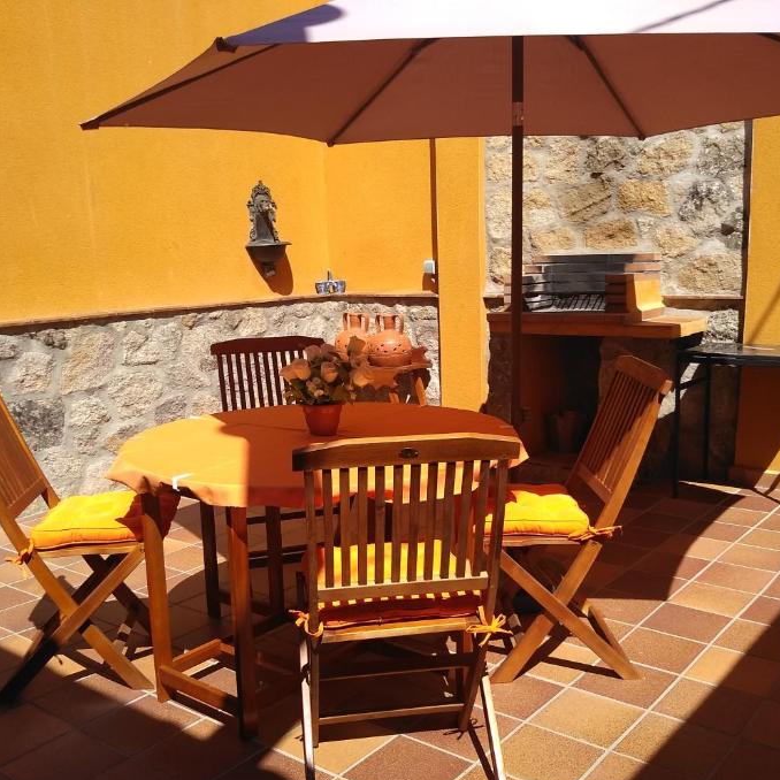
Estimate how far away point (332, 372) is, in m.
2.756
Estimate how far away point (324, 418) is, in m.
2.855
